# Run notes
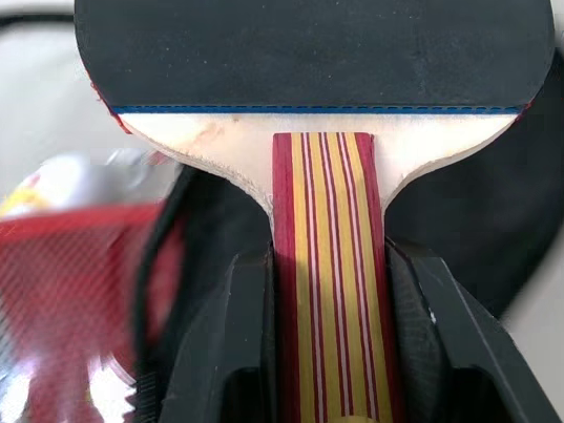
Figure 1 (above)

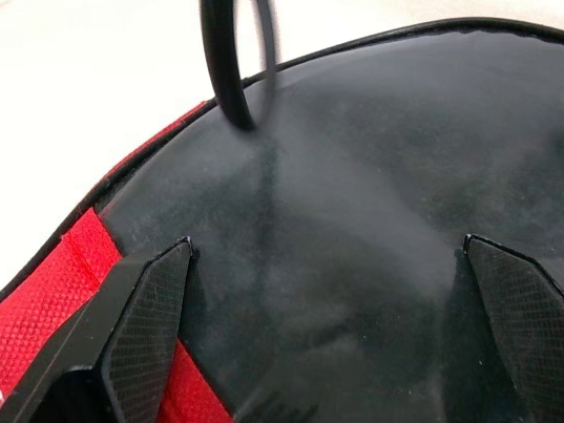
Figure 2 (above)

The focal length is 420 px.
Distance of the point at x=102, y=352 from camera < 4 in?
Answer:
Yes
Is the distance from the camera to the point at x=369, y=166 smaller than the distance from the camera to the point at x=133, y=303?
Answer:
No
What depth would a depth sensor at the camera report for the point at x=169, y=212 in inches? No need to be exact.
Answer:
4 in
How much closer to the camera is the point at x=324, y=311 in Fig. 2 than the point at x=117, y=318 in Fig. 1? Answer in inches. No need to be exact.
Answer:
4 in
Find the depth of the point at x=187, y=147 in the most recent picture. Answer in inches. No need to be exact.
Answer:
5 in
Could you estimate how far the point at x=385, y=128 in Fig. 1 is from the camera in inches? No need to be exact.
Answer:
4 in
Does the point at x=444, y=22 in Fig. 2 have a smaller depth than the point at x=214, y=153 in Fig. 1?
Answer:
No
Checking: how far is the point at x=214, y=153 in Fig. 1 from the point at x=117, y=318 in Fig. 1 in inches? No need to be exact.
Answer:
5 in
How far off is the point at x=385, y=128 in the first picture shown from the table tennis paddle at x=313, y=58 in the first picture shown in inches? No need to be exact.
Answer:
1 in
